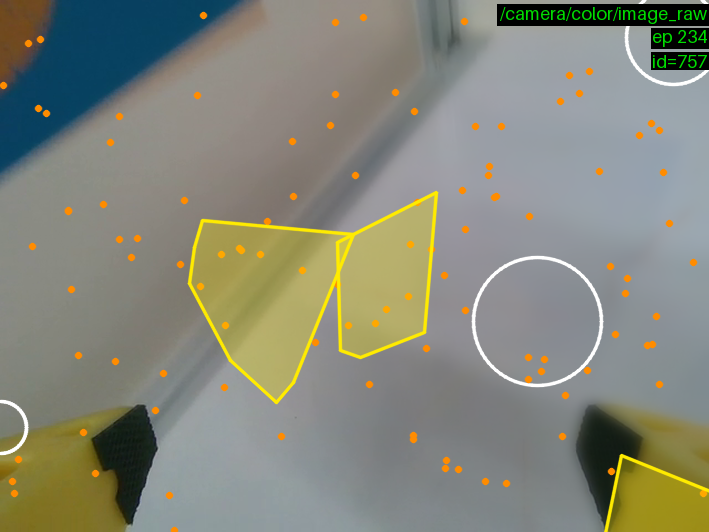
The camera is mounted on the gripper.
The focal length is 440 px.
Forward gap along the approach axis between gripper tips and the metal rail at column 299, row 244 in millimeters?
approx. 247 millimeters
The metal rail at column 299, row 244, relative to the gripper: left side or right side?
left
